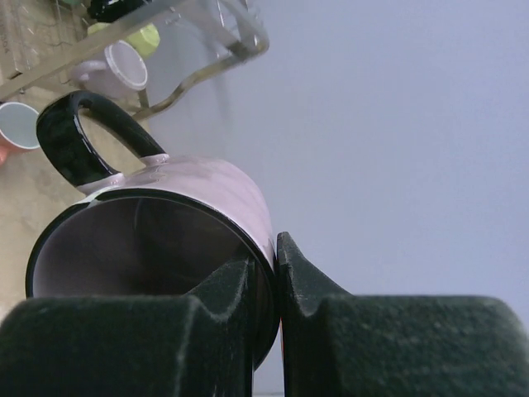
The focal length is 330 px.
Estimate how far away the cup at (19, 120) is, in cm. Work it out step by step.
True span: about 7.3 cm
Edge pixels: (19, 102), (19, 152)
Span in pixels = 152 - 102 = 50 px
Depth = focal length * true span / span in pixels = 330 * 7.3 / 50 = 48.2 cm
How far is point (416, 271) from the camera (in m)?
0.628
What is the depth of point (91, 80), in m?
0.602
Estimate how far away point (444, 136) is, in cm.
60.3
